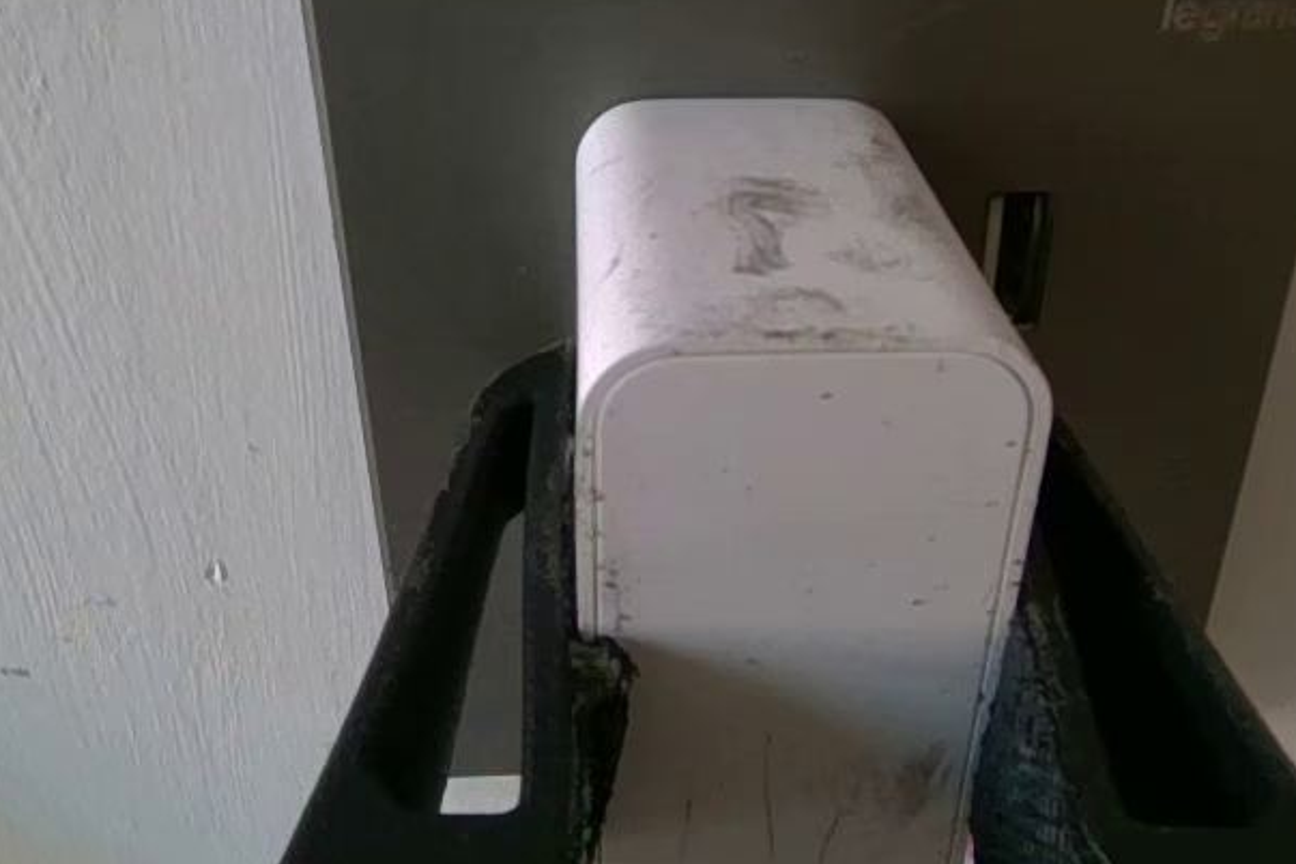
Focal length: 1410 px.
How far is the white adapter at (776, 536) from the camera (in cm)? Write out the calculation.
Physical span ≈ 3.0 cm
Edges: (579, 536), (1028, 536)
Apparent span = 1028 - 579 = 449 px
Depth = focal length * physical span / apparent span = 1410 * 3.0 / 449 = 9.4 cm
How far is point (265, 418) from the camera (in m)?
0.14
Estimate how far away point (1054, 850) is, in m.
0.08
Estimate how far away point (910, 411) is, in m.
0.09
